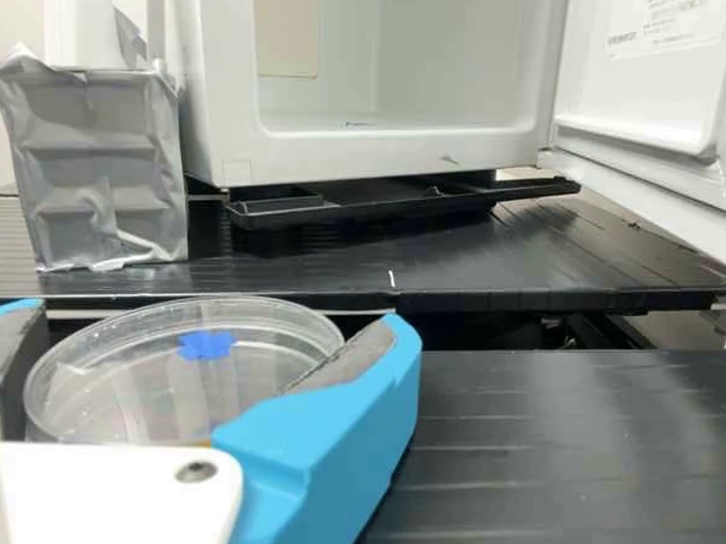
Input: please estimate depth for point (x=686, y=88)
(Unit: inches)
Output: The depth is 10.7 in.
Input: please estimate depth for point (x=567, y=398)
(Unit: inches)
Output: The depth is 6.9 in.
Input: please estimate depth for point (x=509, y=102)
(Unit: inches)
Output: The depth is 20.4 in.
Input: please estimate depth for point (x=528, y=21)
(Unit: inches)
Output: The depth is 19.1 in.
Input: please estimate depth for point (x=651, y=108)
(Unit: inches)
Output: The depth is 12.2 in.
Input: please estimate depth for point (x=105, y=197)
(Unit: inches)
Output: The depth is 12.8 in.
